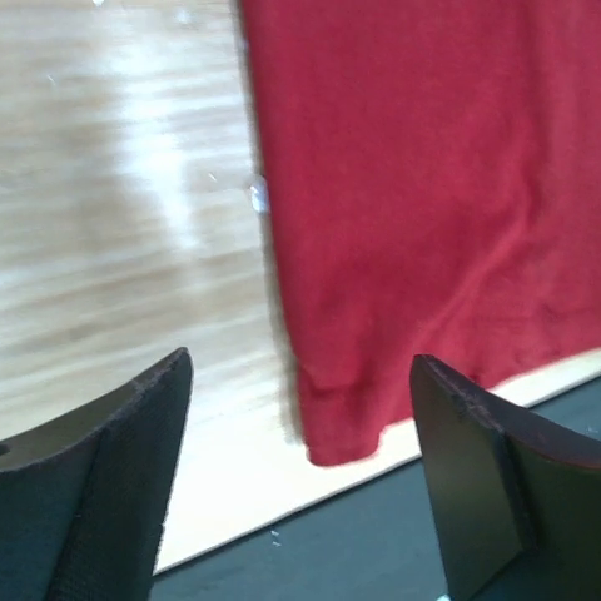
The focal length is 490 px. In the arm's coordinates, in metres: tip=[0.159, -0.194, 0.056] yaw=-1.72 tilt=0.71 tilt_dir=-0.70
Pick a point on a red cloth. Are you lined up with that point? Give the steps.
Red cloth: at (466, 150)
Going straight down, the gripper lands at: (255, 319)
Gap right in the picture ≈ 0.094 m
Gap up in the picture ≈ 0.064 m
Picture right, in the arm's axes = (cos(yaw), sin(yaw)) = (cos(-1.72), sin(-1.72)) = (-0.149, -0.989)
Picture up, in the arm's axes = (-sin(yaw), cos(yaw)) = (0.989, -0.149)
Move = gap right × picture right + gap up × picture up = 0.094 × (-0.149, -0.989) + 0.064 × (0.989, -0.149) = (0.049, -0.103) m
Target = tip + move = (0.159, -0.194) + (0.049, -0.103) = (0.208, -0.297) m
Distance to move = √(0.049² + (-0.103)²) = 0.114 m
Lined up (within 0.02 m)? 0.114 ≥ 0.02, so no
